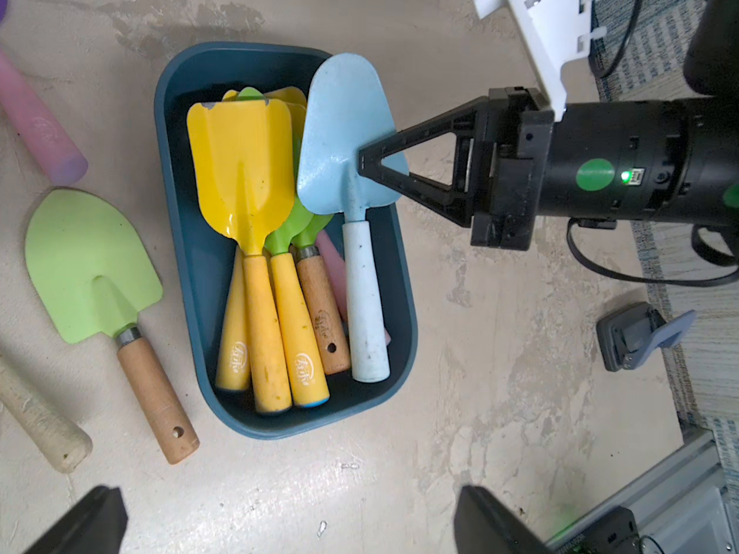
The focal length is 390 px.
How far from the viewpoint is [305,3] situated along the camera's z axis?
0.359m

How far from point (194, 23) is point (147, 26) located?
0.037 meters

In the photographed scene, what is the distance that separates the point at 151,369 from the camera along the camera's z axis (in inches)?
9.22

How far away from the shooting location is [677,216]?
0.729 feet

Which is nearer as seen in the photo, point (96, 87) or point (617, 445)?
point (96, 87)

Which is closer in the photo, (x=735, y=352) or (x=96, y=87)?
(x=96, y=87)

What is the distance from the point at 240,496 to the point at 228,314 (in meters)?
0.130

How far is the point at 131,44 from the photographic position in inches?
10.63

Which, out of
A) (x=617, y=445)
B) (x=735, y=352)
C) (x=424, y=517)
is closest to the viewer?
(x=424, y=517)

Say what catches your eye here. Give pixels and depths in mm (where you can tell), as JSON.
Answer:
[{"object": "light blue shovel", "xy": [341, 118], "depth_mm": 254}, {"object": "light green shovel", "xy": [92, 264], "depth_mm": 239}, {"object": "storage box", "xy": [178, 197]}]

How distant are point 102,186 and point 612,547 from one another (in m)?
0.601

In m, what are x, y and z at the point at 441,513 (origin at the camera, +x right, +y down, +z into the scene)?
(0.061, 0.203, 0.377)

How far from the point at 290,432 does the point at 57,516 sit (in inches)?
6.20

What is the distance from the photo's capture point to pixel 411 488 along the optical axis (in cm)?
36.2

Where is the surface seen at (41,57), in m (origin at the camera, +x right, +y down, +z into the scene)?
(-0.226, -0.143, 0.236)

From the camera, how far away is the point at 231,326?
10.39 inches

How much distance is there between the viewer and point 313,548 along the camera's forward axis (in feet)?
1.005

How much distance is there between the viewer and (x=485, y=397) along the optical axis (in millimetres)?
423
